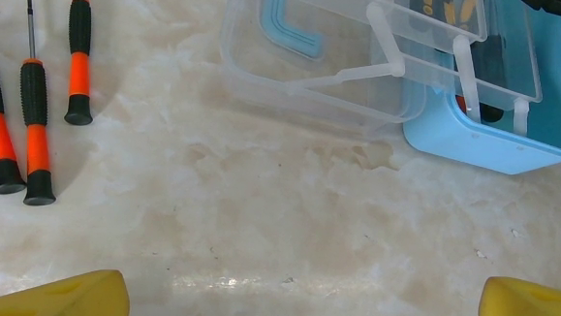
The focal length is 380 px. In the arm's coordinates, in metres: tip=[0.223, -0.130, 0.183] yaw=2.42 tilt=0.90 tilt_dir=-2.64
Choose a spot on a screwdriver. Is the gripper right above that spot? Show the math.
Screwdriver: at (33, 88)
Spot straight below the gripper: (199, 298)
Error right in the picture ≈ -0.116 m
Error up in the picture ≈ 0.121 m
Picture right, in the arm's axes = (cos(yaw), sin(yaw)) = (cos(2.42), sin(2.42)) = (-0.751, 0.661)
Picture up, in the arm's axes = (-sin(yaw), cos(yaw)) = (-0.661, -0.751)
Move = error right · picture right + error up · picture up = -0.116 · (-0.751, 0.661) + 0.121 · (-0.661, -0.751) = (0.007, -0.168) m
Goal = tip + move = (0.223, -0.130) + (0.007, -0.168) = (0.230, -0.298) m
Length of the move = √(0.007² + (-0.168)²) = 0.168 m
Lined up (within 0.02 m)? 0.168 ≥ 0.02, so no
